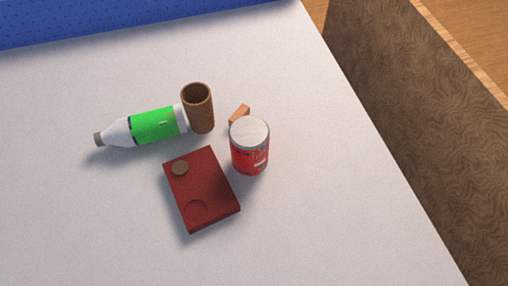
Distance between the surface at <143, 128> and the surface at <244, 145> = 22.1 centimetres
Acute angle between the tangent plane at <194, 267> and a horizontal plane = 0°
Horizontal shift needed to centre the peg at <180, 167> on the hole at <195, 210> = 9.1 centimetres
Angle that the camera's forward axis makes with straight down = 32°
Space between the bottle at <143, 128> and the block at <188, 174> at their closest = 5.1 centimetres
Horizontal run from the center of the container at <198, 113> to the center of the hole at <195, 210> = 20.6 centimetres
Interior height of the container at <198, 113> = 9.7 centimetres
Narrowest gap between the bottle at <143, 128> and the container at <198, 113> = 0.6 centimetres
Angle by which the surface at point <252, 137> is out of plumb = 90°
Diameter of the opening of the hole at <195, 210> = 4.2 centimetres
